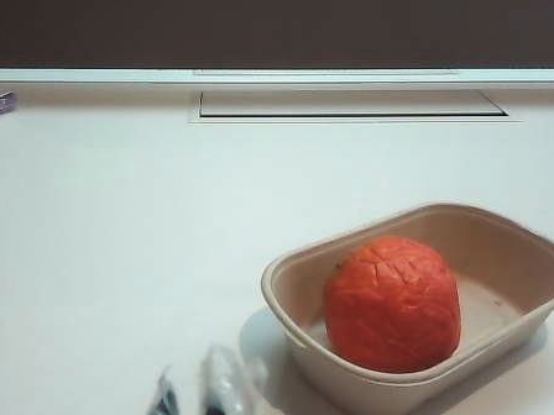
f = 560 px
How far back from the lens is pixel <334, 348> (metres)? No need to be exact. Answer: 0.31m
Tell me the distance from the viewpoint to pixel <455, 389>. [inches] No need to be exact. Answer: 12in
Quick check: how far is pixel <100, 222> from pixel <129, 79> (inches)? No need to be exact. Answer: 15in
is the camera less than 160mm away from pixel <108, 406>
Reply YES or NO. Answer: NO
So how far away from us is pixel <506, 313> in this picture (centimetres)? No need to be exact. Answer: 37cm
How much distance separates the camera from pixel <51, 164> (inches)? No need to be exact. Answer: 21in
